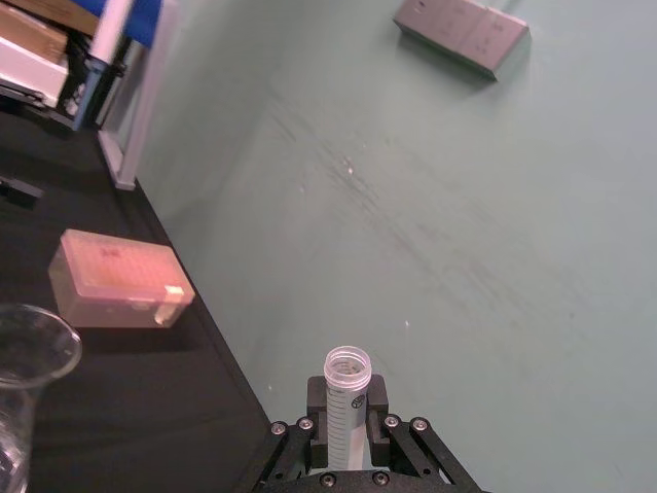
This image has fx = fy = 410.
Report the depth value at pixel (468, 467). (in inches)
~25.2 in

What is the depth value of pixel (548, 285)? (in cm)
~60.6 cm

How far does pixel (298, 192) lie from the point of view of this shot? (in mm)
~940 mm

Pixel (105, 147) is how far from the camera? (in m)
~0.673 m

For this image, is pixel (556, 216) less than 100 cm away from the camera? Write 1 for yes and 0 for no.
1

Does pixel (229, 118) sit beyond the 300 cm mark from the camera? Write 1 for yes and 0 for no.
0

